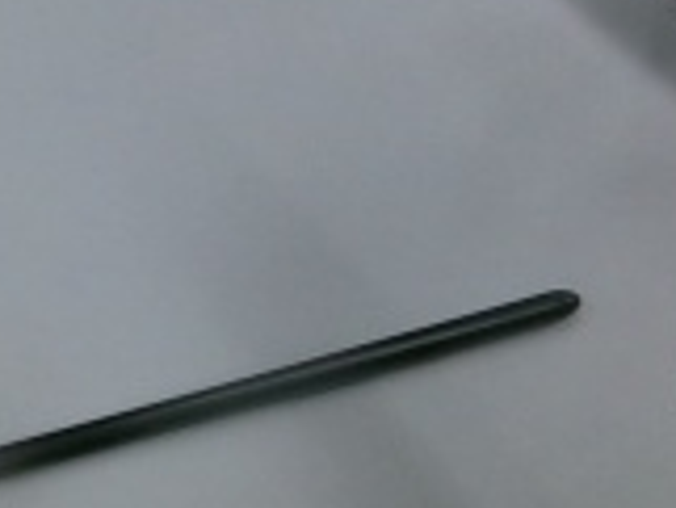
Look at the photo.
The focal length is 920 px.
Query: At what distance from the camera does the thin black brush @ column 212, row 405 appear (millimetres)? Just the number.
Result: 175
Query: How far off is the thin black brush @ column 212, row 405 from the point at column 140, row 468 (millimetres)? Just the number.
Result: 18
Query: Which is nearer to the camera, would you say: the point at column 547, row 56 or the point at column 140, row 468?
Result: point at column 140, row 468
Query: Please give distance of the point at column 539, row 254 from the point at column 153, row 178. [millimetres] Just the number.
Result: 81
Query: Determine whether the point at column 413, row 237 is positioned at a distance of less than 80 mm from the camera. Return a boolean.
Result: False
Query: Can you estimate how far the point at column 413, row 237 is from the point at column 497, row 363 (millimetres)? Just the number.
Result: 29
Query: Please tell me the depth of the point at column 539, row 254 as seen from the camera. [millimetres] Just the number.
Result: 191
